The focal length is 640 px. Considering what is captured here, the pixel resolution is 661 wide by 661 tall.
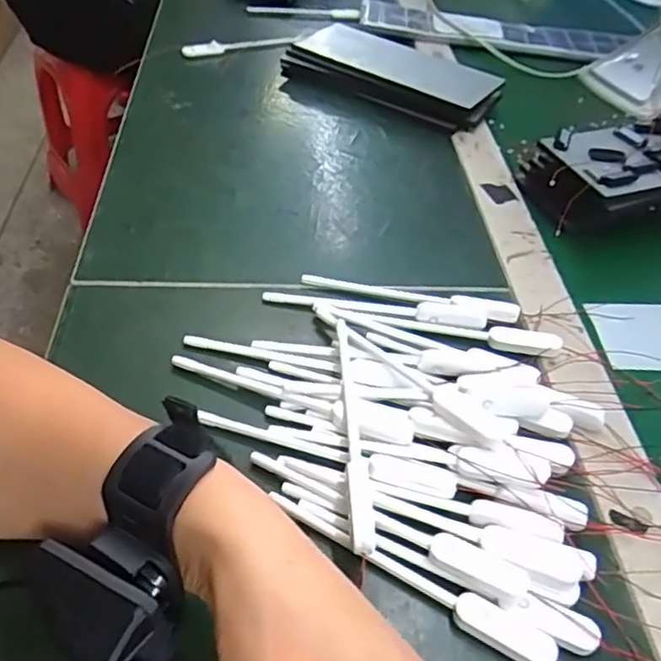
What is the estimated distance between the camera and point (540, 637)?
0.909ft

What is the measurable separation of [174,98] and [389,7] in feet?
1.050

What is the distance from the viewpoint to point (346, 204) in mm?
502

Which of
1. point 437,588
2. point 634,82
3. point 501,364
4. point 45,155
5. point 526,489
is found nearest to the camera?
point 437,588

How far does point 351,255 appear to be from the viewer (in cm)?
45.8

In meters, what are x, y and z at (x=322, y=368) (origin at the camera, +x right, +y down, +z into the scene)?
(-0.005, 0.022, 0.382)

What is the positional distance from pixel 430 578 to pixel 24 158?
1.737 m

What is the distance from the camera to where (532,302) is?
42.9 centimetres

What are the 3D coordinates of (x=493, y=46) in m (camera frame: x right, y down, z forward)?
(0.186, -0.324, 0.734)

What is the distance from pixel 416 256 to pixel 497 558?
23.6cm

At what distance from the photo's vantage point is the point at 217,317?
40.9cm

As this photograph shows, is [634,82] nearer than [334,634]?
No

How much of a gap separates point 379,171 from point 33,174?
4.470 ft

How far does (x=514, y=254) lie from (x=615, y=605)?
260 mm

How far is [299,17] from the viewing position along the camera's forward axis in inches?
30.01

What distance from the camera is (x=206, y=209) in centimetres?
49.4

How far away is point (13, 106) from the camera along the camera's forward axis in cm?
196.9

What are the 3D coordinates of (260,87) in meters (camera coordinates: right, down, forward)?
(-0.068, -0.237, 0.627)

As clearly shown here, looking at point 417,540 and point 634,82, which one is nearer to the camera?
point 417,540

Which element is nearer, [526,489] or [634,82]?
[526,489]

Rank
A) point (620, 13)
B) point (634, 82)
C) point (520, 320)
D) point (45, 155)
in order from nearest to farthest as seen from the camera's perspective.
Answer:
point (520, 320)
point (634, 82)
point (620, 13)
point (45, 155)

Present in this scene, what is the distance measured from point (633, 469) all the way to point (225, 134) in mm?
425

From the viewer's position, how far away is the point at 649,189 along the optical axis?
0.471 m
